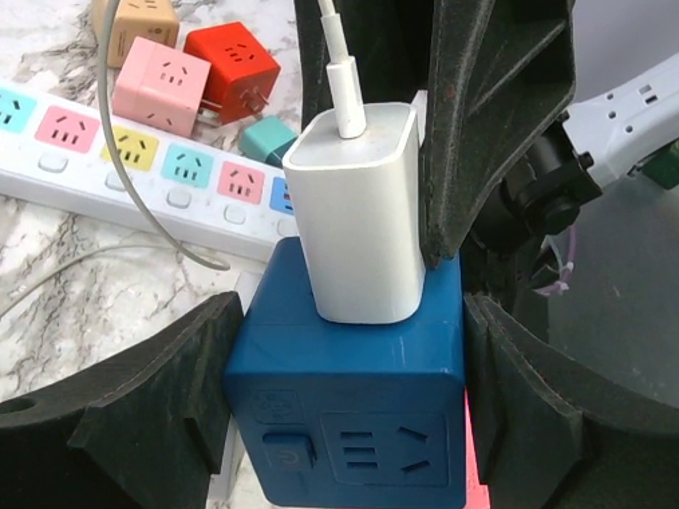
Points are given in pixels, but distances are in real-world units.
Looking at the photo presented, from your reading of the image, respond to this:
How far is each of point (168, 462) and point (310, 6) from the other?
0.12m

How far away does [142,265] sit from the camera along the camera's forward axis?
38.8cm

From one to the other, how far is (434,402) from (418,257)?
34 mm

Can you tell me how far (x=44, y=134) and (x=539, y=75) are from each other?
342 millimetres

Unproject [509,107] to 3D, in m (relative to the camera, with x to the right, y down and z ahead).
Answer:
(0.051, -0.044, 0.155)

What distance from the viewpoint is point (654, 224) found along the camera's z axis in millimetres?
714

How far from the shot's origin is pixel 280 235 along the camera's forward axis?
41.3 cm

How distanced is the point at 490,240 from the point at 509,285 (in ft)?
0.17

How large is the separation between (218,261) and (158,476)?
32.7cm

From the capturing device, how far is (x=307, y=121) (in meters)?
0.15

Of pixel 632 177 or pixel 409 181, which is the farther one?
pixel 632 177

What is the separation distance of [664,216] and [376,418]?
779 mm

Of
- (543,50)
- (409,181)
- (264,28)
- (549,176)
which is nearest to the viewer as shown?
(409,181)

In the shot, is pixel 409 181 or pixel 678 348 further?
pixel 678 348

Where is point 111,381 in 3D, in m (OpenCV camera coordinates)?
(-0.038, 0.021, 0.089)

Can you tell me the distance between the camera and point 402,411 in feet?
0.40

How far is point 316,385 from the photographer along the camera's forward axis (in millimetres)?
122

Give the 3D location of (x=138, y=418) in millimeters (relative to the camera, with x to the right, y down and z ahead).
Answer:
(-32, 26, 85)

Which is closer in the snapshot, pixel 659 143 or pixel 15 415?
pixel 15 415

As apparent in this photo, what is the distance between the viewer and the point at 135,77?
393 millimetres

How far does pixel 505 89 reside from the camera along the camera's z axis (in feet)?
0.50

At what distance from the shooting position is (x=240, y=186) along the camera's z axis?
1.376 ft

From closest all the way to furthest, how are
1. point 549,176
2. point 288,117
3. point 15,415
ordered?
point 15,415
point 549,176
point 288,117
